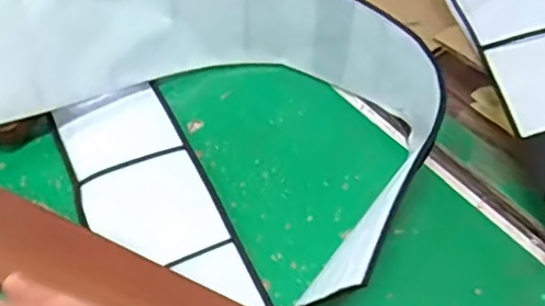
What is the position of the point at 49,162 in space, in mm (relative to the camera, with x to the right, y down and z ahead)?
(-185, 9, 562)

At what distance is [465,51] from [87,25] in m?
0.33

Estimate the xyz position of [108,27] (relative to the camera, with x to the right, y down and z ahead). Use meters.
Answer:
(-0.140, -0.107, 0.582)

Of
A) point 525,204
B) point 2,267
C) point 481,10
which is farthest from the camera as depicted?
point 481,10

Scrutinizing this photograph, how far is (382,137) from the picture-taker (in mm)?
592

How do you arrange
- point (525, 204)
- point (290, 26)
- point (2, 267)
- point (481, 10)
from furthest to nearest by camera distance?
point (481, 10), point (290, 26), point (525, 204), point (2, 267)

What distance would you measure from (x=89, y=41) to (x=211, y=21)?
11.0cm

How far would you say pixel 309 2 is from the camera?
0.58m

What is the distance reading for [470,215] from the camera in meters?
0.54

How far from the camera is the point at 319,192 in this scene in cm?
54.9

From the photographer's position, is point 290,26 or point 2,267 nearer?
point 2,267

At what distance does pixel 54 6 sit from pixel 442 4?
36.9cm

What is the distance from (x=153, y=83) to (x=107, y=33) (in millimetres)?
63

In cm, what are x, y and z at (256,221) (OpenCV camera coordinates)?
(-1.2, 5.4, 52.8)

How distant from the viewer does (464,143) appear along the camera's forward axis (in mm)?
584

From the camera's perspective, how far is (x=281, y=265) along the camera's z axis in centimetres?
50.3

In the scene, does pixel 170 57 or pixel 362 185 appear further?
pixel 170 57

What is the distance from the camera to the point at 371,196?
0.54 meters

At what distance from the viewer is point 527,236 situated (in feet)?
1.72

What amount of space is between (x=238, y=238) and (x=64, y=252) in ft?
0.42

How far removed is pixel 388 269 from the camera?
19.77 inches

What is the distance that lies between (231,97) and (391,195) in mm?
227
